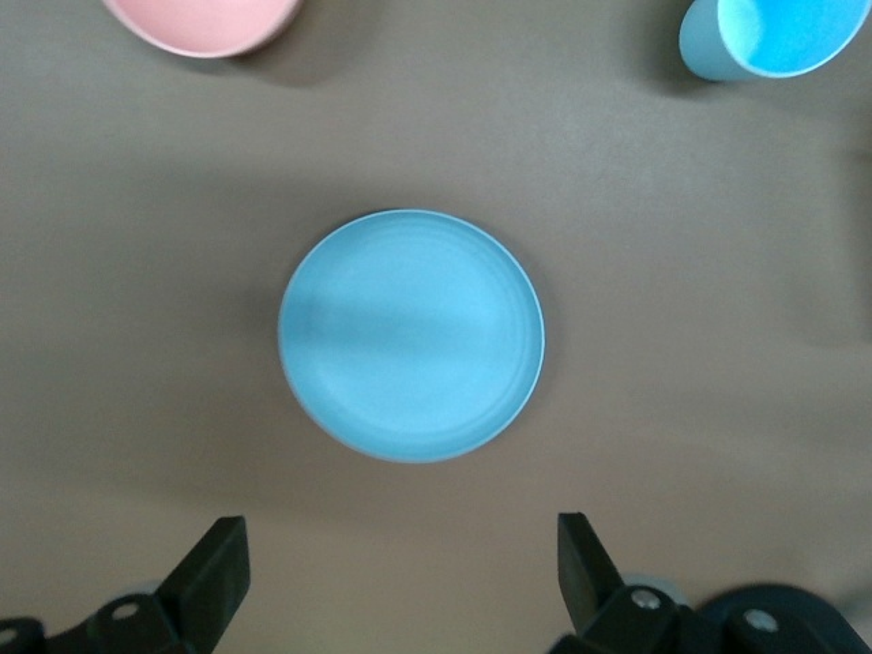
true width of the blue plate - 0.206 m
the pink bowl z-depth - 0.347 m
